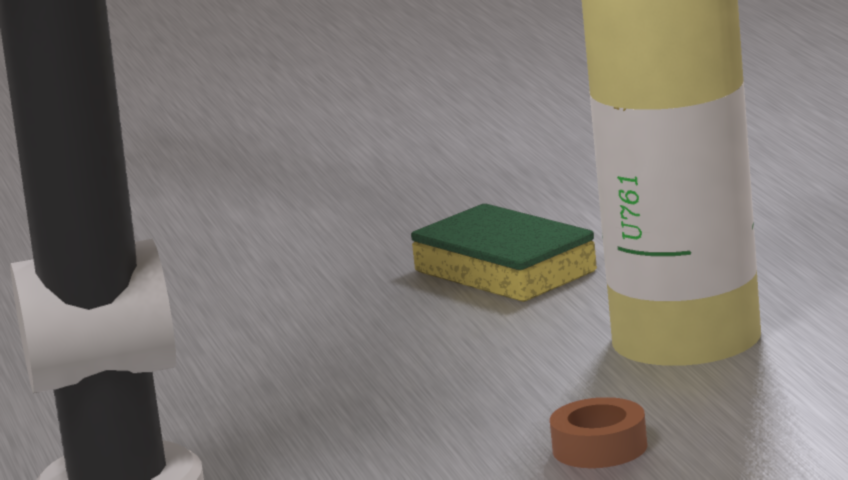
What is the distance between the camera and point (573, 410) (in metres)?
1.583

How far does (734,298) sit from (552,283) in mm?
169

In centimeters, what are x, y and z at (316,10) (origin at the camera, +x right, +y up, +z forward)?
(-9.3, 19.8, 251.0)

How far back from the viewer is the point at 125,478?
59.27 inches

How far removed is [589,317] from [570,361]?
0.069m

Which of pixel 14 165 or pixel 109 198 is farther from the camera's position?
pixel 14 165

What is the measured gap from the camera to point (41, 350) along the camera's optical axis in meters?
1.465

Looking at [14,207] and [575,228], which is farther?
[14,207]

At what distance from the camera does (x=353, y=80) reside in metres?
2.296

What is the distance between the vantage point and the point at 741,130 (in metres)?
1.653

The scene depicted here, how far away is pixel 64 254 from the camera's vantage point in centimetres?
145.0

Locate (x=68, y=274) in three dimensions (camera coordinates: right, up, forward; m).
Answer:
(-0.178, -0.017, 1.457)

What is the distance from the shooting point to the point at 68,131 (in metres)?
1.409

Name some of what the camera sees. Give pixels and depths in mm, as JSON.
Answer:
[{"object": "sponge", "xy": [504, 251], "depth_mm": 1808}]

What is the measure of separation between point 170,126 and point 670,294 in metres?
0.670

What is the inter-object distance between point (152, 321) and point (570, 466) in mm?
246

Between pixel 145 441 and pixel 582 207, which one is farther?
pixel 582 207

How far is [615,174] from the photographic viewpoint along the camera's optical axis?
1.654 metres
